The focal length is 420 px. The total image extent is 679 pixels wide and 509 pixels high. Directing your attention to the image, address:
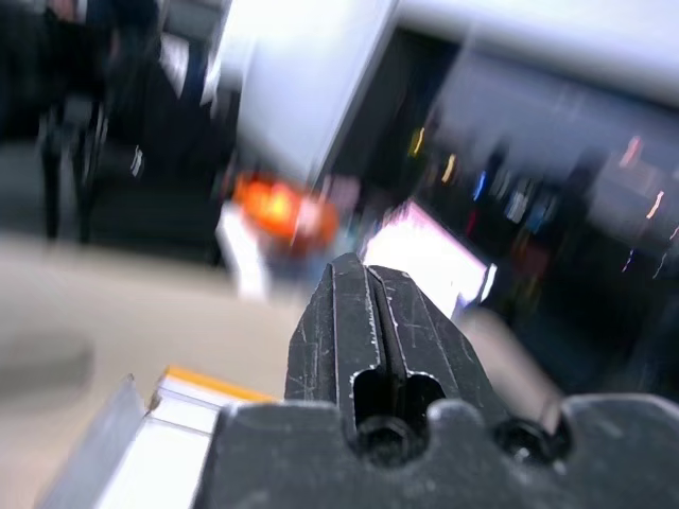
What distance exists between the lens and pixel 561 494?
43 millimetres

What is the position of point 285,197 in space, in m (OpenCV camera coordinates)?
(-0.124, -0.141, 1.056)

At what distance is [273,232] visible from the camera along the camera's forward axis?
999mm

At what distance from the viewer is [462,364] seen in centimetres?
6.5

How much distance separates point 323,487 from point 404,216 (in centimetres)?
92.1

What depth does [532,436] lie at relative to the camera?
0.163ft

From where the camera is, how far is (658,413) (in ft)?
0.166

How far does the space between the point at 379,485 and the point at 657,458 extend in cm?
3.1

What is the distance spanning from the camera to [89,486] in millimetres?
269

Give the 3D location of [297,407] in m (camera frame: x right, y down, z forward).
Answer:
(-0.005, 0.018, 0.050)

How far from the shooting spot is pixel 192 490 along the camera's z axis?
29.6 cm

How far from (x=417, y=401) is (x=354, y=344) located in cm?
1.3

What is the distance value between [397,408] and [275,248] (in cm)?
86.5

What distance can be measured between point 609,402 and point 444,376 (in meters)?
0.021

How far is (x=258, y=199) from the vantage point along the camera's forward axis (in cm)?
101.7

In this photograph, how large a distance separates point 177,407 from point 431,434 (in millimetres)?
348

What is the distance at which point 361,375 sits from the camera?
61mm

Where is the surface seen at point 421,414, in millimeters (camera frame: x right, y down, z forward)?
(13, 24, 62)
